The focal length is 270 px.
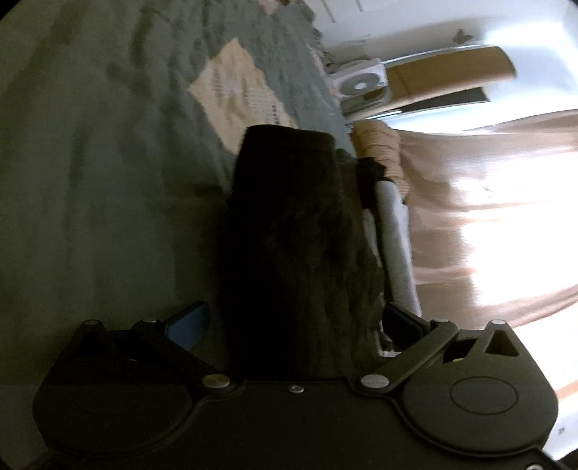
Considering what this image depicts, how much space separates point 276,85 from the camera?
12.03 inches

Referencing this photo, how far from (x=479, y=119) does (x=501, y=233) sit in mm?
753

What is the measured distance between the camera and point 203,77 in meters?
0.165

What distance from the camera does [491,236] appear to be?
120.1 centimetres

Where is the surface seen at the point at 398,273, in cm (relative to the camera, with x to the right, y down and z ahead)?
(21.2, 7.2, 51.0)

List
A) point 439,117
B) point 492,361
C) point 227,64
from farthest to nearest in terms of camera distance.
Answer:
point 439,117
point 227,64
point 492,361

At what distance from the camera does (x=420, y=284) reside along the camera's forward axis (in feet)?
4.512

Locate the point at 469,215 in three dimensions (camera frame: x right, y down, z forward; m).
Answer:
(0.984, -0.125, 1.265)

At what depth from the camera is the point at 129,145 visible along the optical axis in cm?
9.9

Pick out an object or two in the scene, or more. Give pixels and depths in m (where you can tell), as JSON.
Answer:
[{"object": "black garment", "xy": [289, 235]}, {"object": "green bed", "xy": [90, 180], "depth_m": 0.079}]

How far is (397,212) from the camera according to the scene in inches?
21.11

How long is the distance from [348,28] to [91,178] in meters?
1.594

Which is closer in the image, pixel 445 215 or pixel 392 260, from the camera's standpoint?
pixel 392 260

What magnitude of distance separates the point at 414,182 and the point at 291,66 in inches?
48.48

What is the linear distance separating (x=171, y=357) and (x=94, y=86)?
11.7cm

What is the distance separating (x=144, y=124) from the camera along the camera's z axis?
0.108 metres

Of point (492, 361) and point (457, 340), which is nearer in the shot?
point (492, 361)

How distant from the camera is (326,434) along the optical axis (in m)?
0.043
